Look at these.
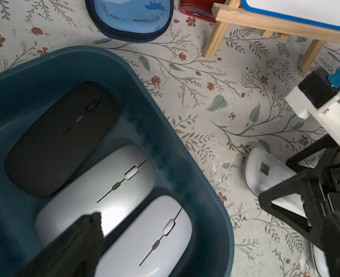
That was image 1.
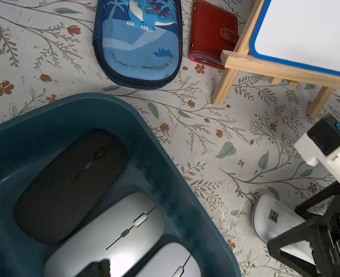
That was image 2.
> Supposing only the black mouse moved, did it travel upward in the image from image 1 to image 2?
no
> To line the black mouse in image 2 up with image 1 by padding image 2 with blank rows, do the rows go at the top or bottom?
bottom
